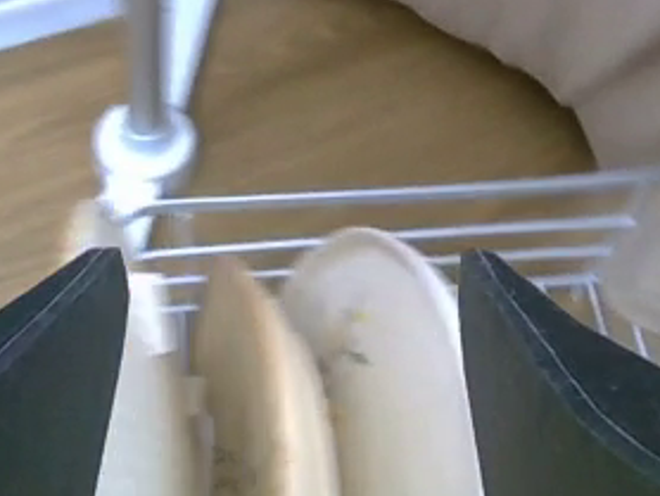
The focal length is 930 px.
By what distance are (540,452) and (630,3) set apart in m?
0.322

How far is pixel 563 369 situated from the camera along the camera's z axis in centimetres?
9.6

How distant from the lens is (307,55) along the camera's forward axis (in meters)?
0.629

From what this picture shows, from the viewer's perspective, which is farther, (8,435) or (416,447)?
(416,447)

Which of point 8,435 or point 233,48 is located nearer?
point 8,435

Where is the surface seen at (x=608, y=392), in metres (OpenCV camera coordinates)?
(0.026, 0.013, 0.089)

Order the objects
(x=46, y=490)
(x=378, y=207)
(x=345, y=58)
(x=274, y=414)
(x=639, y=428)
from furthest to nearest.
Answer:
(x=345, y=58) → (x=378, y=207) → (x=274, y=414) → (x=46, y=490) → (x=639, y=428)

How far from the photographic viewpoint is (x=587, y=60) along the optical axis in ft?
1.482

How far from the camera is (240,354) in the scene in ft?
1.128

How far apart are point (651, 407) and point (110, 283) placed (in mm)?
82

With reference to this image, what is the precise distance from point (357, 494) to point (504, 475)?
8.90 inches

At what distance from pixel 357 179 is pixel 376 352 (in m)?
0.255

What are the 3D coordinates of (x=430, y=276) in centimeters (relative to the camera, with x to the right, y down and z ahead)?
(3.8, 1.0, 35.0)

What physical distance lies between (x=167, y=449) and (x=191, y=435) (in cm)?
2.7

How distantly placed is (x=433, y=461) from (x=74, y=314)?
219mm

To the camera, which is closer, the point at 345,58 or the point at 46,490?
the point at 46,490

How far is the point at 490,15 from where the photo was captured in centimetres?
50.9

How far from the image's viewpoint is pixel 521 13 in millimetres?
478

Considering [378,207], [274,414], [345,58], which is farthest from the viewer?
[345,58]

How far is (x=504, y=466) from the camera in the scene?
11.7 cm

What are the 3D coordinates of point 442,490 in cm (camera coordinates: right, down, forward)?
(3.7, 7.9, 31.5)

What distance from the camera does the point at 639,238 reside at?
0.407m

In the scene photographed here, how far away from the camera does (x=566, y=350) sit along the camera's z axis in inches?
3.96
